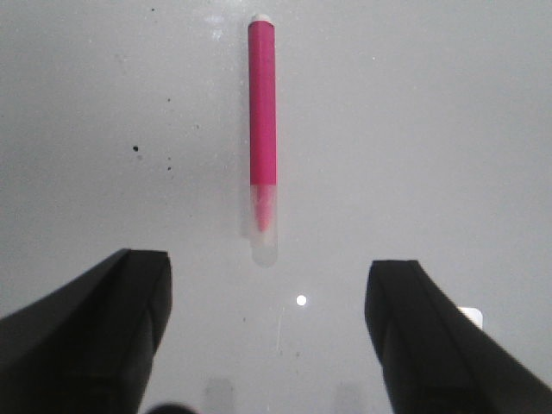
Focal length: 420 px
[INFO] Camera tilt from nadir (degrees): 2
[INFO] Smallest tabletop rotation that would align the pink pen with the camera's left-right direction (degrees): 89
